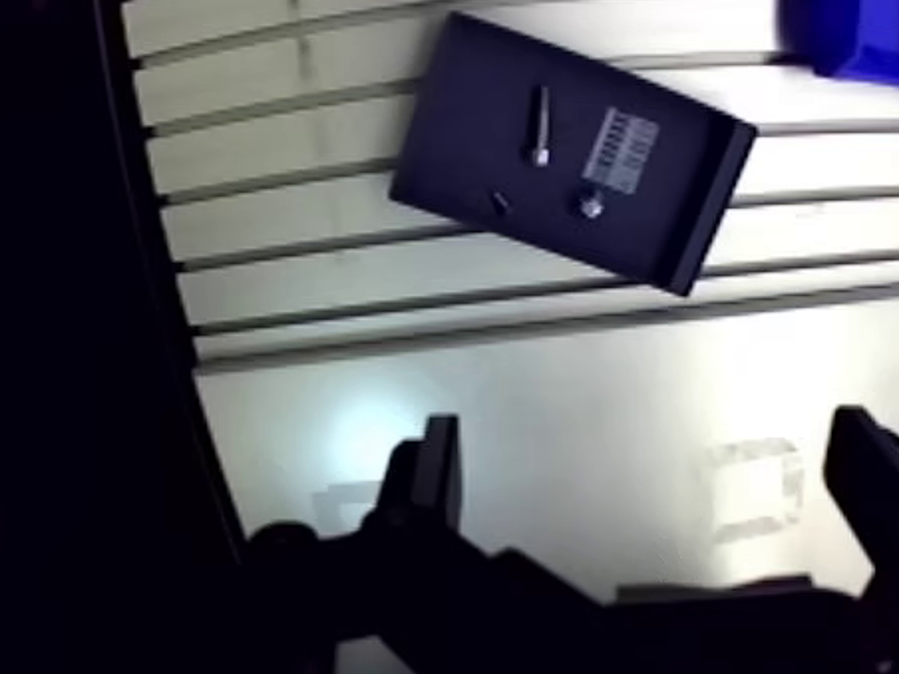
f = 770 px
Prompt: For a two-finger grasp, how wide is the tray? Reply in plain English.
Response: Approximately 12.9cm.

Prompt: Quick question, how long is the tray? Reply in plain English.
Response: My estimate is 21.2cm.

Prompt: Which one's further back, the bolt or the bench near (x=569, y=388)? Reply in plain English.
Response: The bench, I'd say.

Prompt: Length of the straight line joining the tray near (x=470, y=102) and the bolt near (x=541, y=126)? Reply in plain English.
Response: Around 4.9cm.

